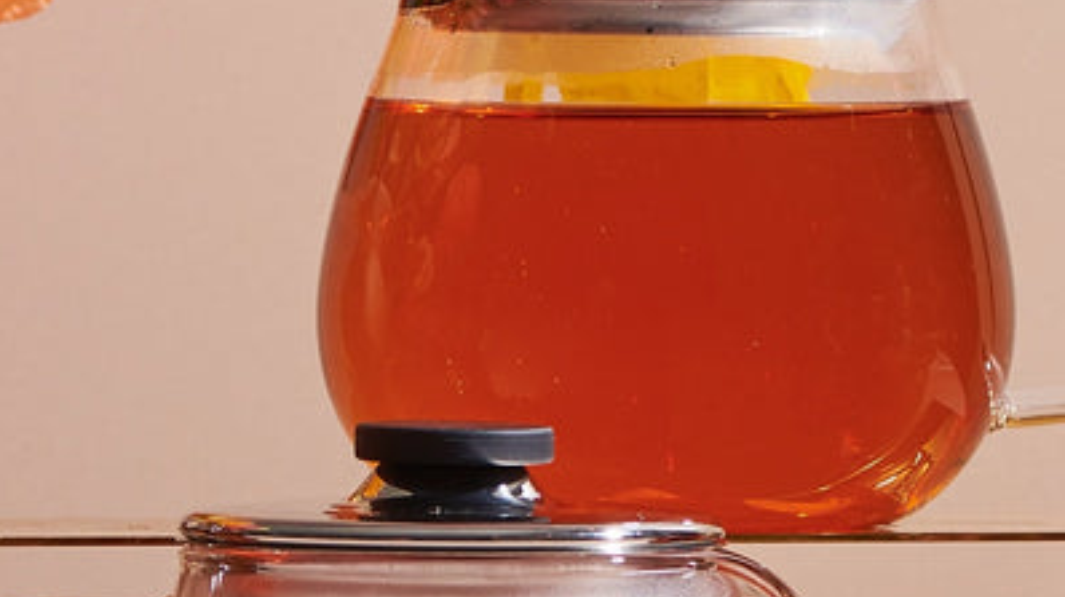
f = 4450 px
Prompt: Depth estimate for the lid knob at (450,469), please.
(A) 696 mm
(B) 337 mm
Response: A

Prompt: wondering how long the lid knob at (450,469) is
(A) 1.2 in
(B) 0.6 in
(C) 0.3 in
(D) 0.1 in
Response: A

